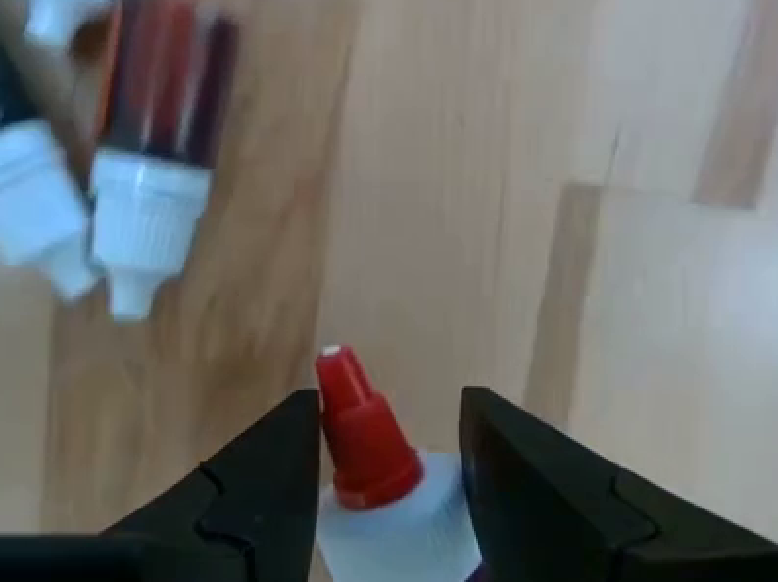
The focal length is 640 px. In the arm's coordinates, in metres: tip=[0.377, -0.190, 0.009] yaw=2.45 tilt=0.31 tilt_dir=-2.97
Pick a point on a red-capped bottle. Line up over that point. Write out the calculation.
Red-capped bottle: at (373, 490)
Where the gripper would land: (396, 420)
Gap right in the picture ≈ -0.006 m
Gap up in the picture ≈ -0.009 m
Picture right, in the arm's axes = (cos(yaw), sin(yaw)) = (cos(2.45), sin(2.45)) = (-0.770, 0.638)
Picture up, in the arm's axes = (-sin(yaw), cos(yaw)) = (-0.638, -0.770)
Move = gap right · picture right + gap up · picture up = -0.006 · (-0.770, 0.638) + (-0.009) · (-0.638, -0.770) = (0.010, 0.003) m
New position = tip + move = (0.377, -0.190) + (0.010, 0.003) = (0.387, -0.187) m
Length of the move = √(0.010² + 0.003²) = 0.010 m
Already lined up (within 0.02 m)? 0.010 < 0.02, so yes
